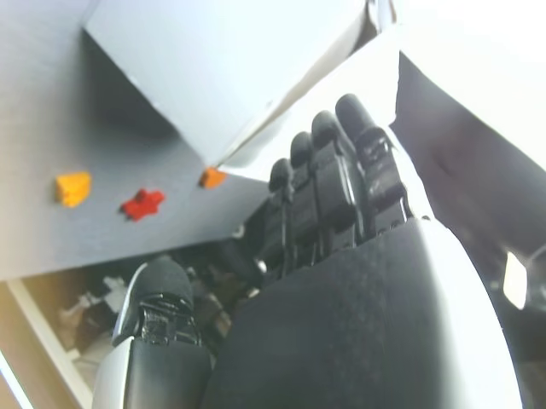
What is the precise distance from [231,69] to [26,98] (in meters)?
0.193

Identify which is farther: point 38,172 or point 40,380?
point 40,380

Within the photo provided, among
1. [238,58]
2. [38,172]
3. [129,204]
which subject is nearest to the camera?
[238,58]

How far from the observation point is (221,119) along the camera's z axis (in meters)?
0.174

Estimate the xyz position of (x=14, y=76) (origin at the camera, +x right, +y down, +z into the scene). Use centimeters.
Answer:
(-21.5, -10.9, 20.9)

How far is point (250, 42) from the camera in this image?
0.553 ft

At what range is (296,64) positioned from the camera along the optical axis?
0.160 metres

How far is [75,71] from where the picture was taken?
0.239 m

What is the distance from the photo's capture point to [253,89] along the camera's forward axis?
16.8cm

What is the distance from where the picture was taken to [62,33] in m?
0.211

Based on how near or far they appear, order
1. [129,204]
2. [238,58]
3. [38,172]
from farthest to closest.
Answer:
[129,204]
[38,172]
[238,58]

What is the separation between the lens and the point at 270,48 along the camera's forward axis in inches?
6.49

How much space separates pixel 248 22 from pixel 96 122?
21.6 cm

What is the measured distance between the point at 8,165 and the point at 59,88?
94mm

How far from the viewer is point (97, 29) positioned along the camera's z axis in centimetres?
21.0

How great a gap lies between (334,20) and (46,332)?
29.66 inches

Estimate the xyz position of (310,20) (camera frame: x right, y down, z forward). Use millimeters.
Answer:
(11, -111, 158)

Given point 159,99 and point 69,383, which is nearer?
point 159,99

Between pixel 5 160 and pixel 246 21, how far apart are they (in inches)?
10.29

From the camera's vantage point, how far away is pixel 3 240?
1.048 feet

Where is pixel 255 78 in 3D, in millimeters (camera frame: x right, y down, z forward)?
(-22, -83, 168)

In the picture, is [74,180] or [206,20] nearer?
[206,20]

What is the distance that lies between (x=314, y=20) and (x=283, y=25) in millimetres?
18
